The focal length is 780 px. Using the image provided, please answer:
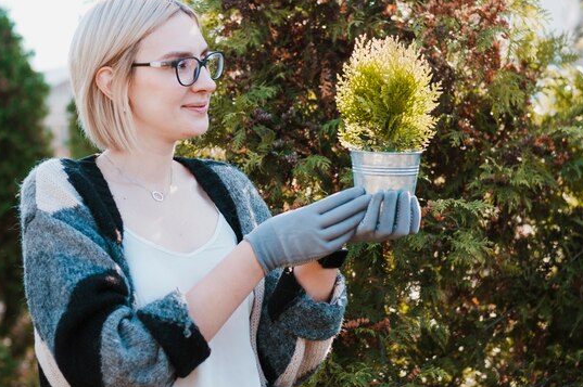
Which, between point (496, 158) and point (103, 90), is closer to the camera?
point (103, 90)

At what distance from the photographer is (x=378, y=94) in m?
1.75

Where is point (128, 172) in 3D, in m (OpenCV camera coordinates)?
(-0.42, -0.05, 2.01)

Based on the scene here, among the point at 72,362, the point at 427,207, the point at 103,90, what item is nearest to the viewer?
the point at 72,362

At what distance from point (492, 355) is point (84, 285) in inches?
73.1

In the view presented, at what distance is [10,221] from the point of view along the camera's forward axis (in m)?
6.46

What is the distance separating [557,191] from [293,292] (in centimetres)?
146

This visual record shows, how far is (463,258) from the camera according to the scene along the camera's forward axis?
8.71ft

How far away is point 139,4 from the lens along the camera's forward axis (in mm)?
1913

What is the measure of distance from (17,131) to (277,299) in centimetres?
512

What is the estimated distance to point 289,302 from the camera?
1973mm

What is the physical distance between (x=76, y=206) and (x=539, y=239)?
1.92m

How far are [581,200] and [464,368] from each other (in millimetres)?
811

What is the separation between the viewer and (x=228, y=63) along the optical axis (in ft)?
9.45

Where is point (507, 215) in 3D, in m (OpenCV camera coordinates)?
(0.81, 0.08, 2.94)

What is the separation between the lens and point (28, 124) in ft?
21.5

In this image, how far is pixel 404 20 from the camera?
2.80 m

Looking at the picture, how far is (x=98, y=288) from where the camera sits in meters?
1.65

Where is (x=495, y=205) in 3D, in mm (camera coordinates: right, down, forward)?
(752, 44, 2889)

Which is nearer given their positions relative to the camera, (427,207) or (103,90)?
(103,90)

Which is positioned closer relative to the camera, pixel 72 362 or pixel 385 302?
pixel 72 362

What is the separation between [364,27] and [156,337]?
151 cm

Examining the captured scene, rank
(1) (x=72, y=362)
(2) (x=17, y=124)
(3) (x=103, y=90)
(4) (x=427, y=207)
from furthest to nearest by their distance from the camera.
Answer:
(2) (x=17, y=124), (4) (x=427, y=207), (3) (x=103, y=90), (1) (x=72, y=362)
